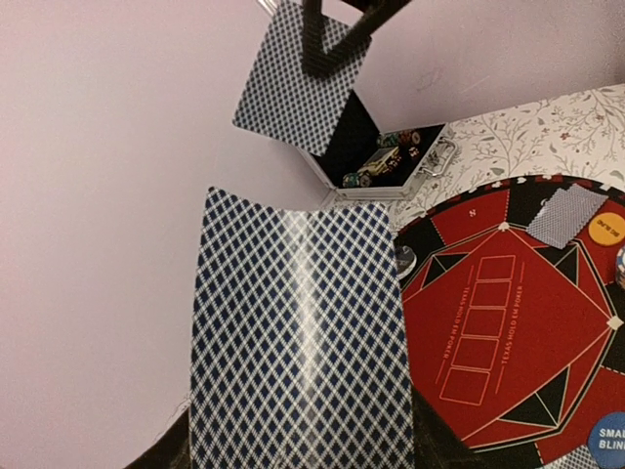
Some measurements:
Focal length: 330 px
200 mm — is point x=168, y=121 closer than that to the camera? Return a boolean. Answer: false
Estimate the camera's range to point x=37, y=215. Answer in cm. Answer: 44.3
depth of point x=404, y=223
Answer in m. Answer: 0.546
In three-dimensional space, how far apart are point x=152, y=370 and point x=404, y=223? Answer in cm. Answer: 53.9
